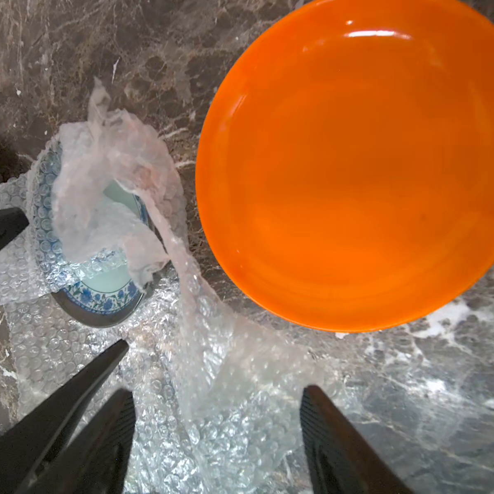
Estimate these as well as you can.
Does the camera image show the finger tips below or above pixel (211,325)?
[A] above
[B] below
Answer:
[B] below
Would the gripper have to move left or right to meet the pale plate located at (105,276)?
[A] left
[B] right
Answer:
[A] left
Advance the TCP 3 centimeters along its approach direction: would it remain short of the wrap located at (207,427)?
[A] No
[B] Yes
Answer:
[B] Yes
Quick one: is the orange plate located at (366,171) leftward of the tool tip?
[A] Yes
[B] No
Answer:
[B] No
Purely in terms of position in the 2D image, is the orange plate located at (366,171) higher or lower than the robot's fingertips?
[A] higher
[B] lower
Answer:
[A] higher
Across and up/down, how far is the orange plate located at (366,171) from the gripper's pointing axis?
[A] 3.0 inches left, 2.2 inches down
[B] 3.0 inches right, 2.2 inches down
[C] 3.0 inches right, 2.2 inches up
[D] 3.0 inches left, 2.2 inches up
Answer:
[C] 3.0 inches right, 2.2 inches up
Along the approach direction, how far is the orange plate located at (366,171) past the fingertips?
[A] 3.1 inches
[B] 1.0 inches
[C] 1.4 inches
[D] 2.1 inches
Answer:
[A] 3.1 inches
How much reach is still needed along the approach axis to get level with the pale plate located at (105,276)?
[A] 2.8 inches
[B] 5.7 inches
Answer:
[B] 5.7 inches
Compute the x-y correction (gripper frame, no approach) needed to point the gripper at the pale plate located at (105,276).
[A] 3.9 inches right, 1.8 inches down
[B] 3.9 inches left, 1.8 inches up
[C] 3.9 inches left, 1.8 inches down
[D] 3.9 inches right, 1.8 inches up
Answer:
[C] 3.9 inches left, 1.8 inches down
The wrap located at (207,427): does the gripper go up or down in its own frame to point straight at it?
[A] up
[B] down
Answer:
[B] down
